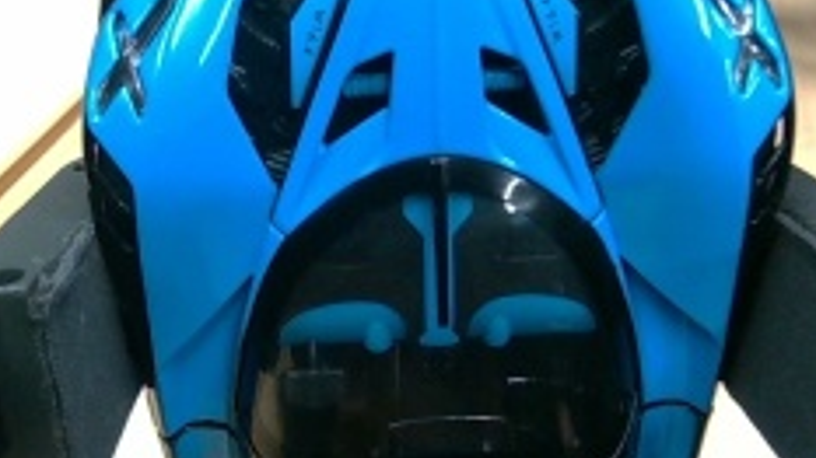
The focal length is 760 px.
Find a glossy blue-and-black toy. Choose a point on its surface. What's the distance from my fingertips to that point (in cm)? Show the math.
Where the fingertips would meet: at (408, 187), depth ≈ 10.8 cm
Glossy blue-and-black toy: at (439, 89), depth ≈ 7.1 cm
Forward = object depth - fingertip depth = 7.1 - 10.8 = -3.7 cm
Right of the fingertips ≈ 0.1 cm
Down from the fingertips ≈ -0.8 cm
Total distance = √(forward² + right² + down²) = √((-3.7)² + 0.1² + (-0.8)²) = 3.8 cm
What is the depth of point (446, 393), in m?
0.078
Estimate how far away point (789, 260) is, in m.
0.082
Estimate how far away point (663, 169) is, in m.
0.074
